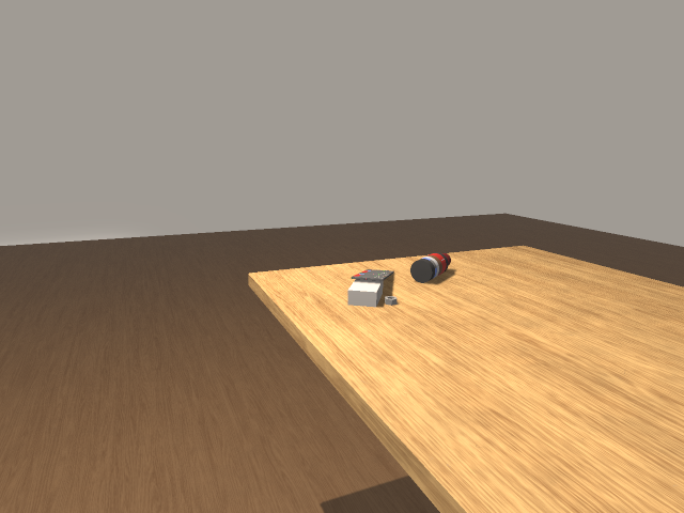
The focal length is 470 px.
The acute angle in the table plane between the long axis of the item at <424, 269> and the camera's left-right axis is 56°.
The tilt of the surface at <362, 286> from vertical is 88°.
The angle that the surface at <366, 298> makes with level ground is 90°.
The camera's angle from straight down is 77°.
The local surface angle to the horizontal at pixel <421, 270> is 90°.
